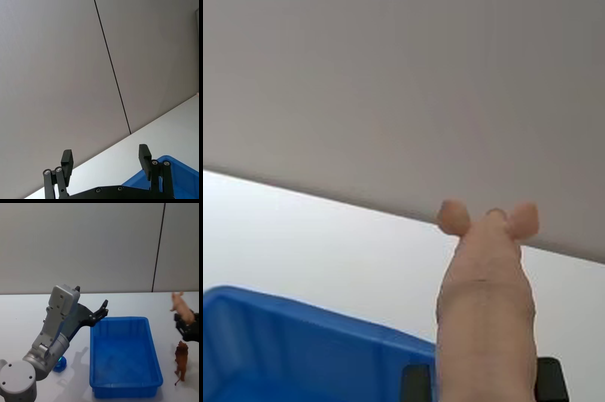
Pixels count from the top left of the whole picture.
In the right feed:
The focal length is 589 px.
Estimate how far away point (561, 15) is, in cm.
44.6
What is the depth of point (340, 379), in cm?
38.1
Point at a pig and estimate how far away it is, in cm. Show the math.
Position in the image: (484, 325)
Edge pixels: (437, 350), (536, 350)
Span in pixels = 536 - 437 = 99 px
Actual span ≈ 2.7 cm
Depth = focal length · actual span / span in pixels = 589 · 2.7 / 99 = 16.1 cm
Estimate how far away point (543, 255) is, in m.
0.543
